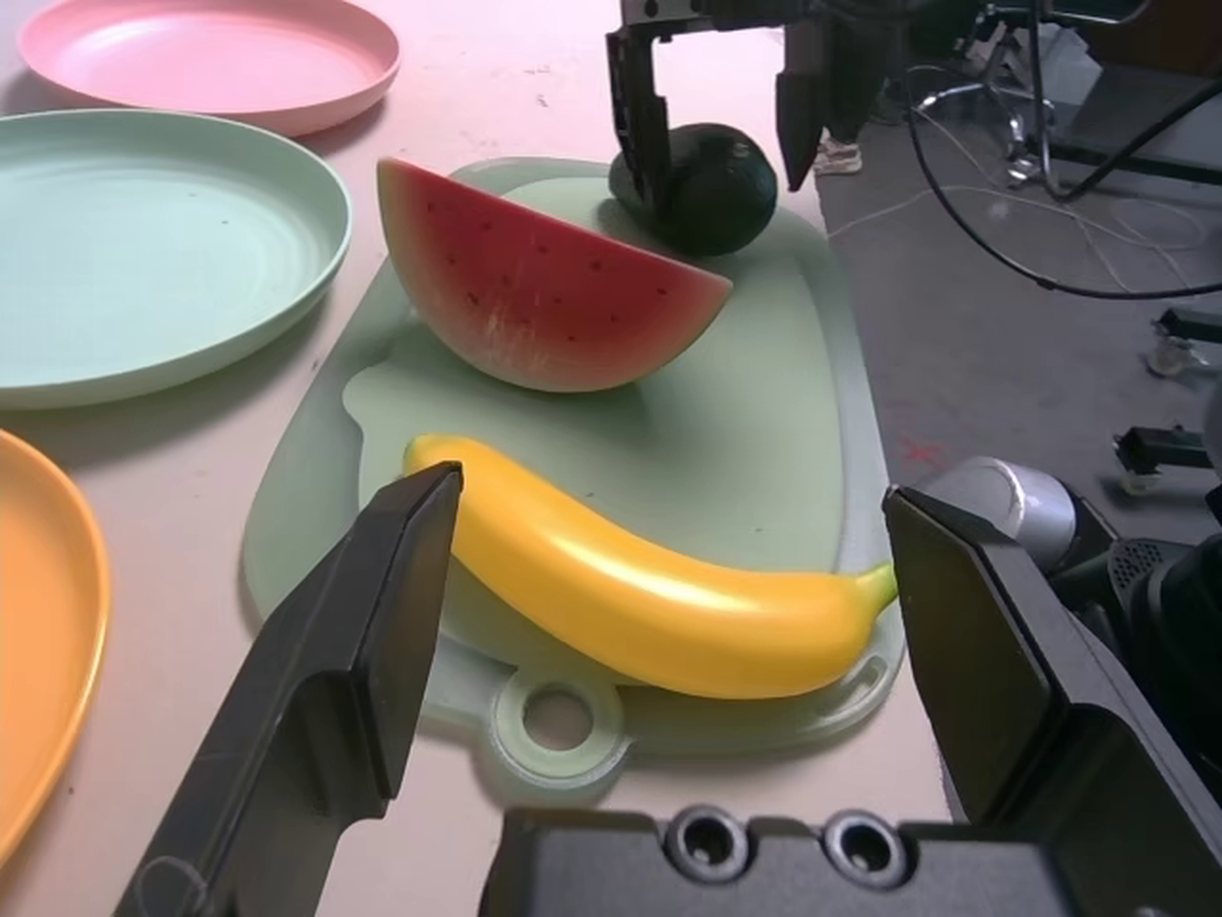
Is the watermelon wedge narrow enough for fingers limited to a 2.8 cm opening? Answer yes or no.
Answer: No
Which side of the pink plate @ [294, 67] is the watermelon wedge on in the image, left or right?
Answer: Right
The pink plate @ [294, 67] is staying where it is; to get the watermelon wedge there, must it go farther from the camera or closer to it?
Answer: Farther
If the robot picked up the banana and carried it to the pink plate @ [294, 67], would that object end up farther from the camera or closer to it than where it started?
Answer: Farther
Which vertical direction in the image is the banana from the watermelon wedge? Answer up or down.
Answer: Down
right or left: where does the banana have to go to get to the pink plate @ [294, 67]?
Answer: Left
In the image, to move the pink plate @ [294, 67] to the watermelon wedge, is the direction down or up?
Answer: Down
